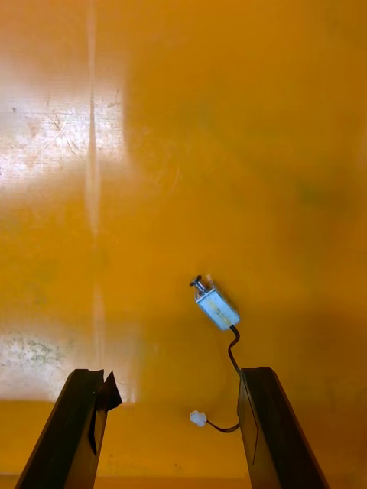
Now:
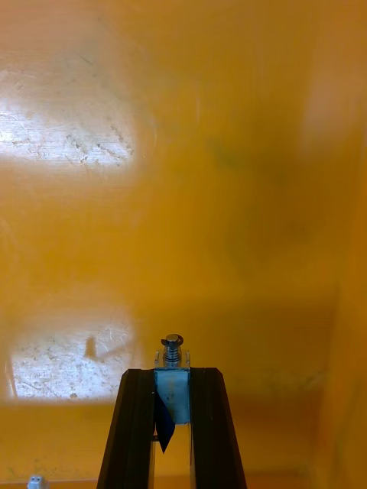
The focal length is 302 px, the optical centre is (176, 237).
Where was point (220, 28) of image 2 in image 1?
[315, 93]
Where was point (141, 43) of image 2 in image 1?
[250, 102]
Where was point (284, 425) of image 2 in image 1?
[339, 436]
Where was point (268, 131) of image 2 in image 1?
[347, 176]
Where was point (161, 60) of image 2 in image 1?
[265, 116]
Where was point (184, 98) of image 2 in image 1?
[280, 147]
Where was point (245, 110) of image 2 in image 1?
[329, 158]
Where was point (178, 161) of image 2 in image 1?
[270, 197]
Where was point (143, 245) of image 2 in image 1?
[232, 266]
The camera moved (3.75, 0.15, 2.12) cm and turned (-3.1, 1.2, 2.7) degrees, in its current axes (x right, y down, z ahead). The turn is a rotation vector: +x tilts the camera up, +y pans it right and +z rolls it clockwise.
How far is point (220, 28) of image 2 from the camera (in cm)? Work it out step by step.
Same point in image 1: (315, 93)
Lens distortion: small
Without the rotation = (315, 93) rotated by (3.1, -1.2, -2.7) degrees = (304, 67)
Disparity in x = 304 - 220 = 84 px
Pixels from centre = 304 - 176 = 128 px
Depth = (focal length · move right - pixels from centre · move ahead) / disparity = (302 · 3.75 - 128 · 2.12) / 84 = (1132.5 - 271.36) / 84 = 861.14 / 84 = 10.3 cm
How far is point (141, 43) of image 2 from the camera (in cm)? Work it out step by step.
Same point in image 1: (250, 102)
Lens distortion: small
Without the rotation = (250, 102) rotated by (3.1, -1.2, -2.7) degrees = (238, 79)
Disparity in x = 238 - 141 = 97 px
Pixels from centre = 238 - 176 = 62 px
Depth = (focal length · move right - pixels from centre · move ahead) / disparity = (302 · 3.75 - 62 · 2.12) / 97 = (1132.5 - 131.44) / 97 = 1001.06 / 97 = 10.3 cm
